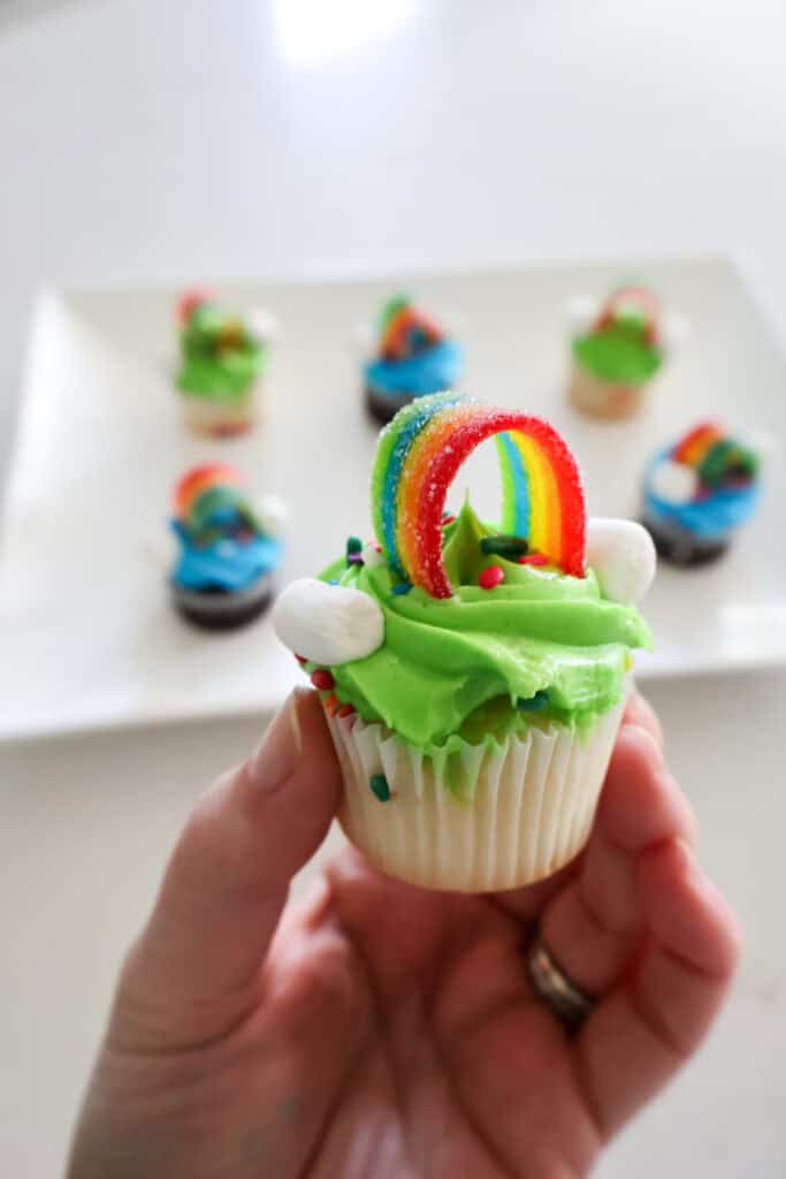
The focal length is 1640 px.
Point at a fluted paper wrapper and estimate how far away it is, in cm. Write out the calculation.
Position in the image: (490, 813)
Edge pixels: (340, 811), (598, 793)
Size in the image = sqrt((598 - 340)^2 + (811 - 793)^2) = 259 px
Real size: about 4.0 cm
Distance = focal length * real size / size in the image = 1640 * 4.0 / 259 = 25.3 cm
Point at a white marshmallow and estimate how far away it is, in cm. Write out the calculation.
Position in the image: (328, 622)
Edge pixels: (274, 609), (384, 636)
Size in the image = sqrt((384 - 274)^2 + (636 - 609)^2) = 113 px
Real size: about 1.6 cm
Distance = focal length * real size / size in the image = 1640 * 1.6 / 113 = 23.2 cm
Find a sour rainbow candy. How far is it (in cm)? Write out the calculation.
Position in the image: (435, 469)
Edge pixels: (372, 478), (581, 494)
Size in the image = sqrt((581 - 372)^2 + (494 - 478)^2) = 210 px
Real size: about 3.0 cm
Distance = focal length * real size / size in the image = 1640 * 3.0 / 210 = 23.4 cm
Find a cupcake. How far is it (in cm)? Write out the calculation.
Position in the image: (472, 652)
Edge pixels: (460, 889), (482, 408)
Size in the image = sqrt((482 - 460)^2 + (889 - 408)^2) = 482 px
Real size: about 7.1 cm
Distance = focal length * real size / size in the image = 1640 * 7.1 / 482 = 24.2 cm
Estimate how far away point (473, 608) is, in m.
0.236
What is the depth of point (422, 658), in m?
0.234
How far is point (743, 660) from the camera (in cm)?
37.8
